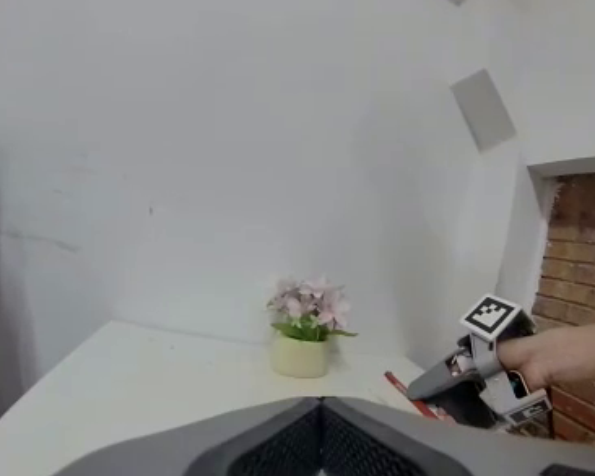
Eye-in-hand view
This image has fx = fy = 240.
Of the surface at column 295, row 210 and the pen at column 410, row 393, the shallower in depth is the pen at column 410, row 393.
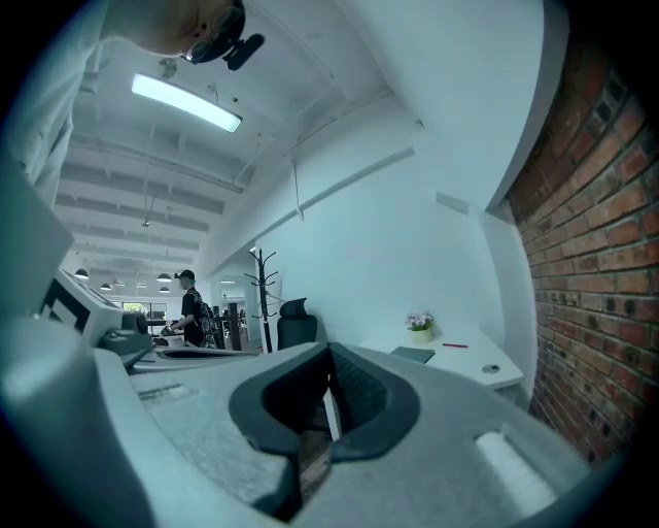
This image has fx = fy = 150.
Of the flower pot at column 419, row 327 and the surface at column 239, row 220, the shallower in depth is the flower pot at column 419, row 327.
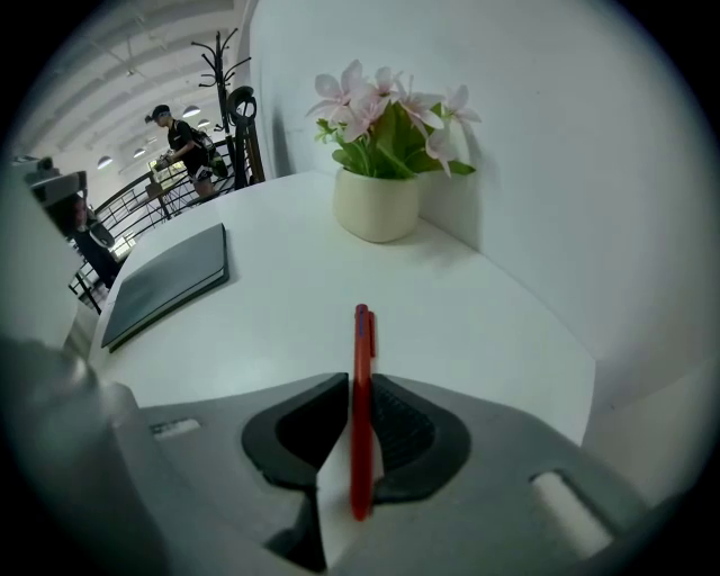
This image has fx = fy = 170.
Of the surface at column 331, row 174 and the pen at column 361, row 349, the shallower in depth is the pen at column 361, row 349.
